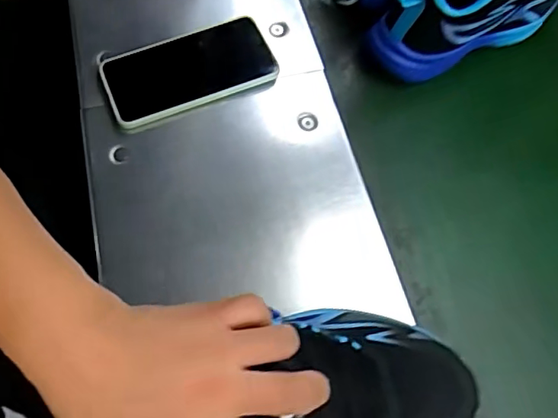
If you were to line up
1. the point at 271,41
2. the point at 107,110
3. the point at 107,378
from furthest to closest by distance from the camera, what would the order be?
the point at 271,41
the point at 107,110
the point at 107,378

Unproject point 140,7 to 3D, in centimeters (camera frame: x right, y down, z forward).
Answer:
(-14.0, -20.5, 49.9)

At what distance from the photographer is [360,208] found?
19.68 inches

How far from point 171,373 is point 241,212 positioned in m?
0.239

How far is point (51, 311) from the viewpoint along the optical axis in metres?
0.255

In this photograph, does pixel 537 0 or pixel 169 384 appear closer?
pixel 169 384

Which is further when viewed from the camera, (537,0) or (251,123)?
(537,0)

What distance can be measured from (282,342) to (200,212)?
0.208 metres

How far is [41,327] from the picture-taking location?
25.1cm

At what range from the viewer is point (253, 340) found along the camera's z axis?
0.949ft

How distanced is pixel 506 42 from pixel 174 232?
39.2cm

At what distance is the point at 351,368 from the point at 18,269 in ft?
0.695

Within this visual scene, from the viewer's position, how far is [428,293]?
0.490 meters

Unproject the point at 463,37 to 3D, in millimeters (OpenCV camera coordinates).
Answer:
(170, -163, 514)

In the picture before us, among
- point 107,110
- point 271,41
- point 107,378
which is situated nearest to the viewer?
point 107,378

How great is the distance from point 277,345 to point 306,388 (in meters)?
0.024

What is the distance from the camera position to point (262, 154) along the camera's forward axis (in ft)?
1.612

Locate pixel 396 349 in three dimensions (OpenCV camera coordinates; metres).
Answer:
(0.074, 0.090, 0.392)

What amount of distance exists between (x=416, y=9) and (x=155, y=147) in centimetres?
26.2

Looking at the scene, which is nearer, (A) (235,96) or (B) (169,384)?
(B) (169,384)

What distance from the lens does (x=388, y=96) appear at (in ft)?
1.815

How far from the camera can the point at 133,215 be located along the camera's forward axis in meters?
0.462

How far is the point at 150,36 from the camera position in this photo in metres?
0.489
